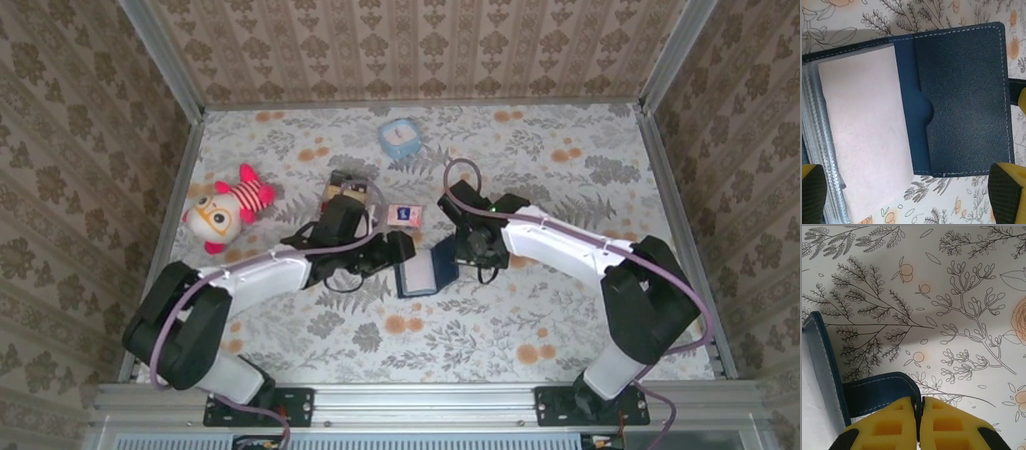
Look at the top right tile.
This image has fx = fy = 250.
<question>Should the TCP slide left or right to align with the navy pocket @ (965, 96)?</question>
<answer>right</answer>
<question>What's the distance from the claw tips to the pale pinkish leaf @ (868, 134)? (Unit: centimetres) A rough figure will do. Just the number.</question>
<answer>5</answer>
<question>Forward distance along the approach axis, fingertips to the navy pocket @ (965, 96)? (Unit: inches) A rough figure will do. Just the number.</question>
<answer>3</answer>
